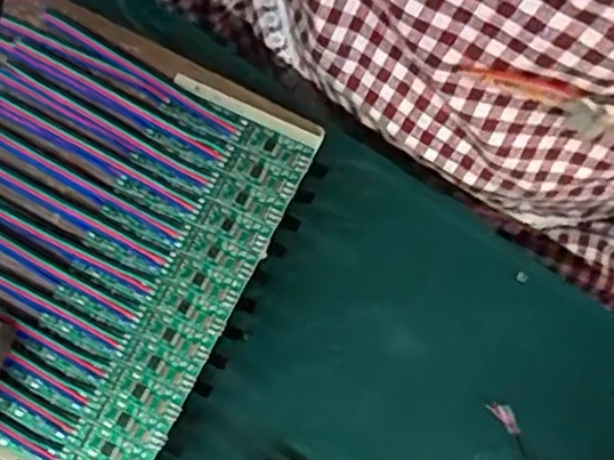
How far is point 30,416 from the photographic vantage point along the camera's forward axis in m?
0.27

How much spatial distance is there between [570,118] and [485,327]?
0.09m

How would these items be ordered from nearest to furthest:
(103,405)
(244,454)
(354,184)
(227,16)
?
1. (103,405)
2. (244,454)
3. (354,184)
4. (227,16)

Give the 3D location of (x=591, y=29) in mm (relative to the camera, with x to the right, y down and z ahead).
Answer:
(83, -58, 230)

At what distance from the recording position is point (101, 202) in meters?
0.29

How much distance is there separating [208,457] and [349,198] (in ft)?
0.42

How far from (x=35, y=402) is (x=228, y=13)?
0.988 feet

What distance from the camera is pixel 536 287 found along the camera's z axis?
1.037 ft

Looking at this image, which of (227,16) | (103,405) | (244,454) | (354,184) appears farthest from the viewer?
(227,16)

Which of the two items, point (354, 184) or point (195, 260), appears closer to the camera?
point (195, 260)

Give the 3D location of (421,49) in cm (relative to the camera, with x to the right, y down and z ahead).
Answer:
(4.0, -6.3, 27.5)

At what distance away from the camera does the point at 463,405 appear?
300 millimetres

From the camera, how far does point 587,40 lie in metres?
0.23

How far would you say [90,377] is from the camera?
273 millimetres

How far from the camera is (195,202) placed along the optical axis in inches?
11.51

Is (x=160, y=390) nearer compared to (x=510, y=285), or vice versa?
(x=160, y=390)

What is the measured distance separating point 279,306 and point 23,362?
0.11 m

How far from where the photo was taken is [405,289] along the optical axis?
0.32 metres

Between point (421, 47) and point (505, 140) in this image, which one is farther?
point (505, 140)

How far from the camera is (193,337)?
0.28 m

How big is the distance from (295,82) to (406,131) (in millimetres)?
113

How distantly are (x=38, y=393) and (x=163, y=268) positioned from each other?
0.220 feet

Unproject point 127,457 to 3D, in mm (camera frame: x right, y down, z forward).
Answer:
(-67, 84, 264)
